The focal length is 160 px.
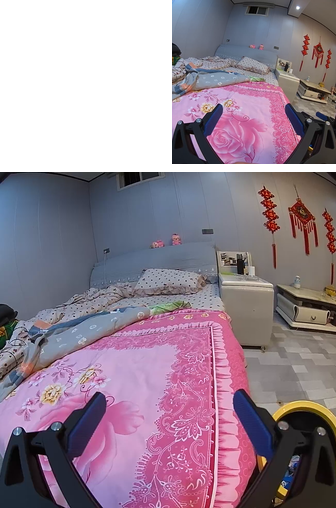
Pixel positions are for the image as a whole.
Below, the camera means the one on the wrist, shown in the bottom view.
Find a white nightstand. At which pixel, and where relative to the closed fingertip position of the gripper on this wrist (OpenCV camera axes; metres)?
(246, 306), offset (0.631, -0.318, 1.018)

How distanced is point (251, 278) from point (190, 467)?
4.950 feet

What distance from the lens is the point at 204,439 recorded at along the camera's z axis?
232 millimetres

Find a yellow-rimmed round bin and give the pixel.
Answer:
[324,414]

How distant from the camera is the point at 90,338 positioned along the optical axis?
72.8cm

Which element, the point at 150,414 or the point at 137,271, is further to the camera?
the point at 137,271

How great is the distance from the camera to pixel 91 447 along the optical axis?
0.233 metres

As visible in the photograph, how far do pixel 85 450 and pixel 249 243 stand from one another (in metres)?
2.578

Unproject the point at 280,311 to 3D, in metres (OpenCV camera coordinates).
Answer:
(1.626, -0.439, 1.870)

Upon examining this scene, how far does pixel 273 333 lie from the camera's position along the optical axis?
5.002 feet

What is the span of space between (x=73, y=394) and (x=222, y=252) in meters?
2.162

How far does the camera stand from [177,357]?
1.618ft

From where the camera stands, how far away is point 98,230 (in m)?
2.181

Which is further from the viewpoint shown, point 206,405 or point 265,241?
point 265,241

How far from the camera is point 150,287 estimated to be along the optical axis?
1700 millimetres

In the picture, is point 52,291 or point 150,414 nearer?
point 150,414

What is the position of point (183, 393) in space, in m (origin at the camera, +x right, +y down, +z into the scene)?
(0.035, 0.125, 0.354)

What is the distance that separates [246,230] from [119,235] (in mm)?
1999

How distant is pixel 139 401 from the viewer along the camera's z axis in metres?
0.355
